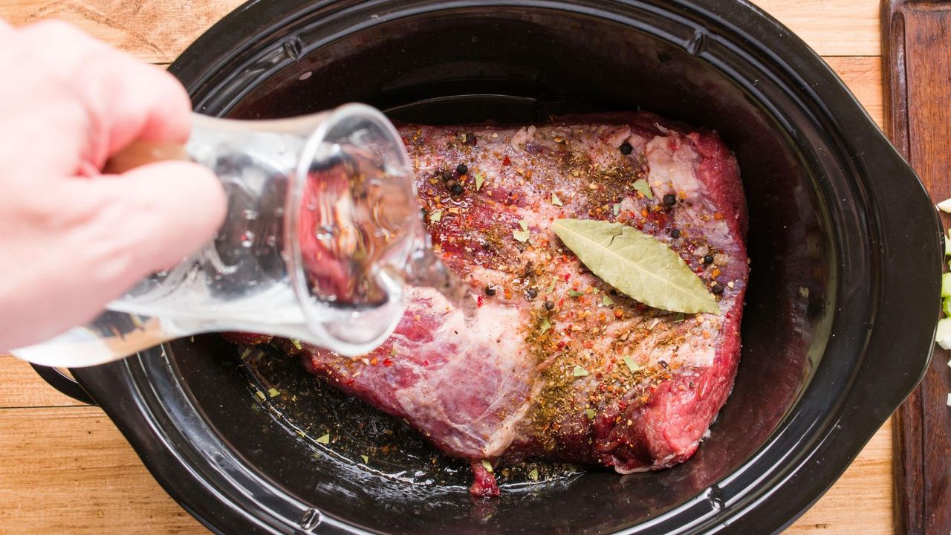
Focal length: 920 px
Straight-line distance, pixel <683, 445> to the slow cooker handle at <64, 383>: 27.3 centimeters.
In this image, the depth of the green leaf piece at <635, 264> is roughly 42.3 centimeters.
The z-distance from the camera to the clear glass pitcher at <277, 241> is 30.6 centimeters.
